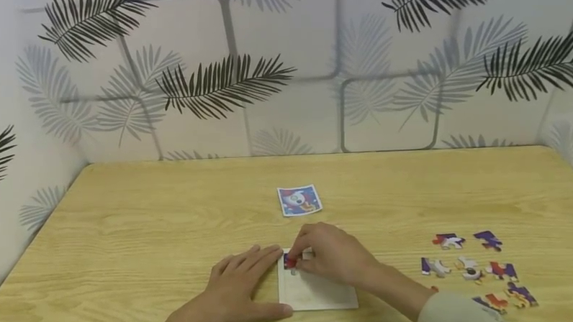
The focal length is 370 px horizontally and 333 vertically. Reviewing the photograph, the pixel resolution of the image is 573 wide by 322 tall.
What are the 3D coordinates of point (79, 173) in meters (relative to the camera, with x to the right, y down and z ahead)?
(-0.456, 0.031, 0.800)

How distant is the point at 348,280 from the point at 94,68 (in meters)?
0.595

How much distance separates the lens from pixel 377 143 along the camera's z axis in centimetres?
79.3

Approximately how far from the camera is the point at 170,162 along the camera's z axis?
823 millimetres

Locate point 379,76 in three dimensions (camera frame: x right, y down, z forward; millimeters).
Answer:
(173, -176, 691)

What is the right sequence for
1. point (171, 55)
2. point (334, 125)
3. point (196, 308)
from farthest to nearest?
point (334, 125) → point (171, 55) → point (196, 308)

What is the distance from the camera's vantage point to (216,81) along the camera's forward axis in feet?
2.301

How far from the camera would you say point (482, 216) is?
0.656m

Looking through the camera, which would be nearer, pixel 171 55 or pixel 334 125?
pixel 171 55

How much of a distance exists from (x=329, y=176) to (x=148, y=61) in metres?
0.430

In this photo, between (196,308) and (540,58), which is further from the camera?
(540,58)

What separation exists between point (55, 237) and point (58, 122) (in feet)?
0.827

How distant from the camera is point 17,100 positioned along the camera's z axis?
616mm

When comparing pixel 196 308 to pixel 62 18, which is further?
pixel 62 18

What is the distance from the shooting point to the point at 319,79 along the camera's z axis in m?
0.698

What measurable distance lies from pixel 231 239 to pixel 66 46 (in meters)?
0.483

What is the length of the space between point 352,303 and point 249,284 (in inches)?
5.79

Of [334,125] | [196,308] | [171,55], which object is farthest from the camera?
[334,125]

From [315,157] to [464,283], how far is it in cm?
36.6

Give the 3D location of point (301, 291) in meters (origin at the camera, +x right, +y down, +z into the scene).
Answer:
(0.021, 0.208, 0.562)

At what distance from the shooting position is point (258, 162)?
807 mm

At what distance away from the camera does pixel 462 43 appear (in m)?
0.642

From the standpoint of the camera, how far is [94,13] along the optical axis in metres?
0.594
